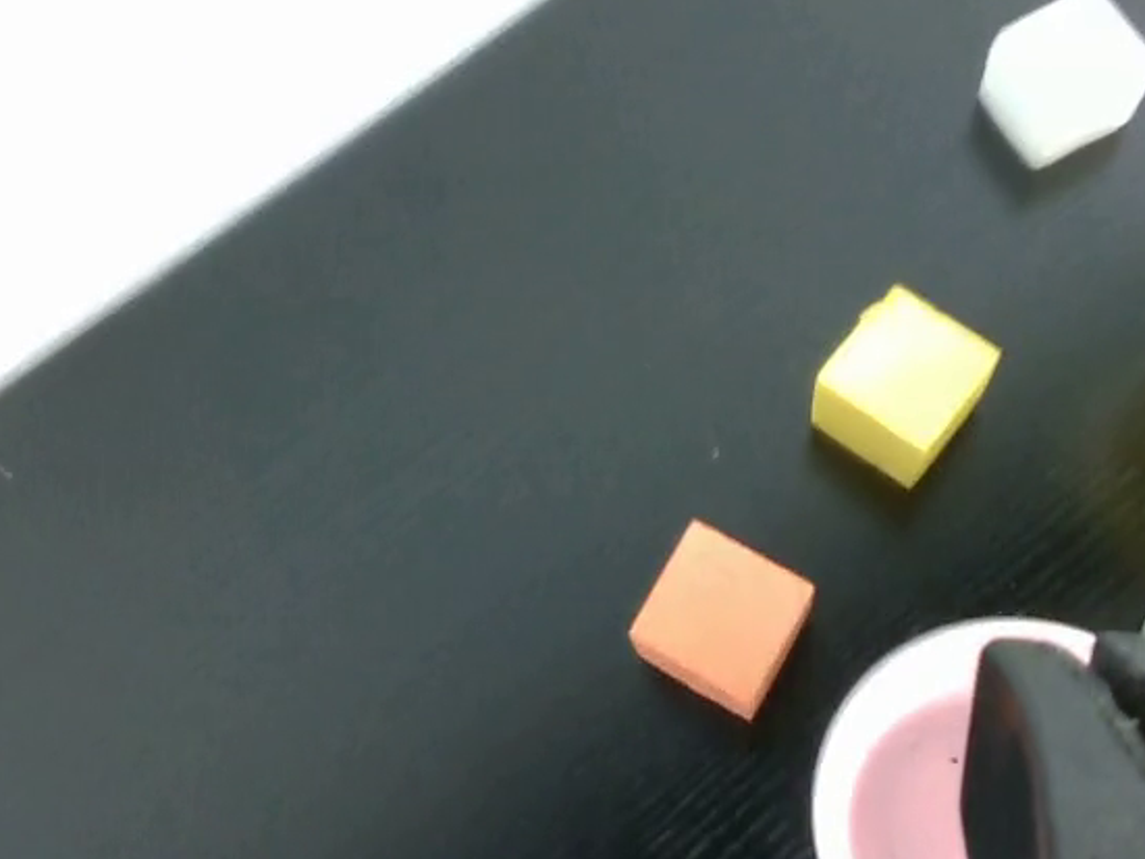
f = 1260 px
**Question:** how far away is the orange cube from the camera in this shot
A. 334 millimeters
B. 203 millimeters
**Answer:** A. 334 millimeters

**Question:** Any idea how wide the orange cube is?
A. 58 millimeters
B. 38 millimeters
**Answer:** B. 38 millimeters

